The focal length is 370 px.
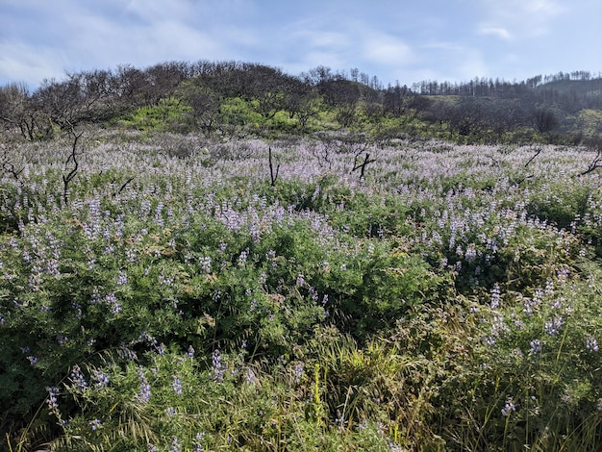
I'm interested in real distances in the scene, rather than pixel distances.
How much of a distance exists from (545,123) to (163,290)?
64.7m

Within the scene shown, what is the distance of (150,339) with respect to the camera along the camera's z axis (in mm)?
3445

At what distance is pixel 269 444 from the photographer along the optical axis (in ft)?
9.47

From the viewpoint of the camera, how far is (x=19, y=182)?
862cm

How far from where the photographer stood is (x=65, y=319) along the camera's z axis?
3264 mm

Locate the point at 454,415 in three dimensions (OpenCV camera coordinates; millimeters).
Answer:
(1365, 1690, 3307)

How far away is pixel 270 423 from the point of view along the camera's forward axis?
297 cm

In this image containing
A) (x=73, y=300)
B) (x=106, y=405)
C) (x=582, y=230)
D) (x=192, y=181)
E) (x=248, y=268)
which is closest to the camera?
(x=106, y=405)

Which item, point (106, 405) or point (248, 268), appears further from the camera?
point (248, 268)

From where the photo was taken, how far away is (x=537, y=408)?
2816 mm

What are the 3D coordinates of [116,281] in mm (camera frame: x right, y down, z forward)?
(-1717, 516, 3465)

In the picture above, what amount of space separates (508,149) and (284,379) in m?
24.5

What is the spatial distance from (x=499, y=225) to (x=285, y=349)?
165 inches

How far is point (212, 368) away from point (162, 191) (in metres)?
7.00

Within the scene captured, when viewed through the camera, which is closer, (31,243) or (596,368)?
(596,368)

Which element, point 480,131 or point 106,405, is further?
point 480,131

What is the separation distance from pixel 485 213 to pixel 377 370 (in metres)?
4.33

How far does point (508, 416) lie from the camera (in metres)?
2.79

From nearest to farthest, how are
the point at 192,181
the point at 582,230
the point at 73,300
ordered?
the point at 73,300, the point at 582,230, the point at 192,181

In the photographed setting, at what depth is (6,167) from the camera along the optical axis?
9938mm

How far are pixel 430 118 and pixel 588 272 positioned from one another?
51.3 m

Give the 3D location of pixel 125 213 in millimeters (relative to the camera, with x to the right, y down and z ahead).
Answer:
(-3186, -236, 6746)

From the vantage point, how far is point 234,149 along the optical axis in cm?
1914
